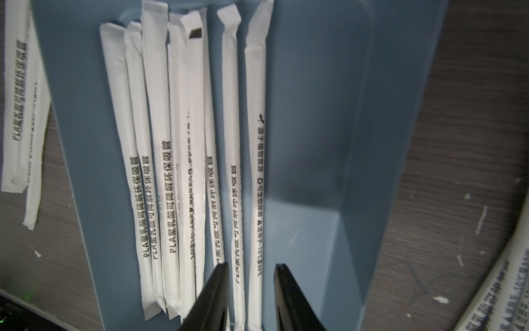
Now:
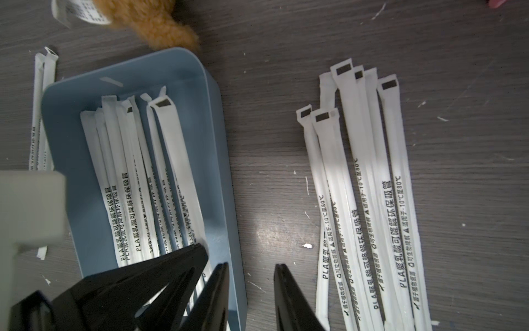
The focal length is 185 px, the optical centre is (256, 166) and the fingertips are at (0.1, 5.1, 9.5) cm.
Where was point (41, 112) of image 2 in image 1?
[32, 10]
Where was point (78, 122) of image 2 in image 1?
[96, 42]
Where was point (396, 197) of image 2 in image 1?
out of view
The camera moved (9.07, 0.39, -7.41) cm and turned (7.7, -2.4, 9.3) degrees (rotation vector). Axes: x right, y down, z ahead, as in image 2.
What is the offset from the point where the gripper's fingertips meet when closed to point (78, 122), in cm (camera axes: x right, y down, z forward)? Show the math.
Same point in image 1: (96, 42)
Lens distortion: small
With the camera's turn undone = (96, 42) rotated by (-7.7, 2.4, -9.3) degrees = (105, 102)
Parallax in x = 105 - 78 = 27 px
Pixels from centre = 105 - 256 = -151 px
Depth = (focal length * move right - pixels from centre * move ahead) / parallax = (185 * 9.07 - (-151) * (-7.41)) / 27 = (1677.95 - 1118.91) / 27 = 559.04 / 27 = 20.7 cm
Right of the camera ≈ -19.9 cm
Down from the camera ≈ -4.5 cm
From the fingertips = (right, down, depth) - fingertips = (-19.9, -4.5, 20.7) - (0.1, 5.1, 9.5) = (-20.0, -9.6, 11.2) cm
Between the fingers? no
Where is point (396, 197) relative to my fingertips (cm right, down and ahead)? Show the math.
Same point in image 1: out of view, so can't triangulate
Depth ≈ 15.0 cm
Right of the camera = (x - centre x) * depth / focal length = (396 - 256) * 15.0 / 185 = 11.4 cm
Down from the camera = (y - centre y) * depth / focal length = (197 - 166) * 15.0 / 185 = 2.5 cm
From the fingertips = (right, down, depth) - fingertips = (11.4, 2.5, 15.0) - (0.1, 5.1, 9.5) = (11.3, -2.6, 5.5) cm
Between the fingers? no
